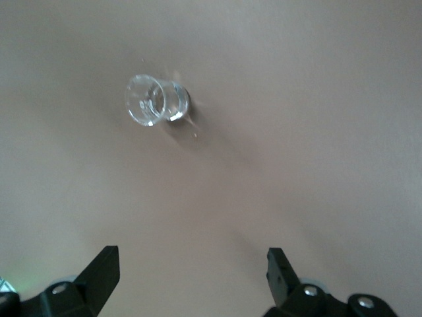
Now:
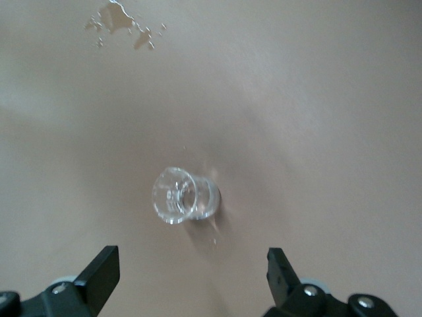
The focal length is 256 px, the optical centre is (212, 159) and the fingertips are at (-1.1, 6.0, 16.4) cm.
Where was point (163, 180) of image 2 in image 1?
[132, 90]
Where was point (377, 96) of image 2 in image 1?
out of view
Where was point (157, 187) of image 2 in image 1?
[129, 97]
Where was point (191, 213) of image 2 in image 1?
[165, 114]
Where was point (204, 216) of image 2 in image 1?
[179, 116]
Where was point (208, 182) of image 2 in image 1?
[174, 84]
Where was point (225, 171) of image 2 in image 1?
[187, 70]
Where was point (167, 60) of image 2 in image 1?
out of view
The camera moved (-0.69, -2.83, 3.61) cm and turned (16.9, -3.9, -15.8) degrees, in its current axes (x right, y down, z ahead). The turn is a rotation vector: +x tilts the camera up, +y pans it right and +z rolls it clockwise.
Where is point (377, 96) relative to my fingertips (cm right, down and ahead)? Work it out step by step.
Match in image 1: out of view, so can't triangulate
Depth ~ 23.2 cm
Right of the camera ~ 15.1 cm
Down from the camera ~ -5.8 cm
Offset = (right, down, depth) - fingertips = (15.1, -5.8, 23.2) - (-1.1, 6.0, 16.4) = (16.2, -11.8, 6.8) cm
If I closed now, would that point be between the fingertips? no
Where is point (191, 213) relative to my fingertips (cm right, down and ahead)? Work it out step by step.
Match in image 1: (165, 114)
Lens distortion: small
Corrected for the turn = (165, 114) rotated by (-16.9, 3.9, 15.8) degrees = (187, 181)
Disparity in y = 181 - 213 = -32 px
Pixels from centre = 181 - 159 = 22 px
Depth = (focal length * move down - pixels from centre * move ahead) / disparity = (256 * (-2.83) - 22 * 3.61) / (-32) = (-724.48 - 79.42) / (-32) = -803.9 / (-32) = 25.1 cm
Right of the camera = (x - centre x) * depth / focal length = (191 - 212) * 25.1 / 256 = -2.1 cm
Down from the camera = (y - centre y) * depth / focal length = (213 - 159) * 25.1 / 256 = 5.3 cm
Offset = (right, down, depth) - fingertips = (-2.1, 5.3, 25.1) - (-1.1, 6.0, 16.4) = (-1.0, -0.7, 8.7) cm
If I closed now, would that point be between the fingertips? no
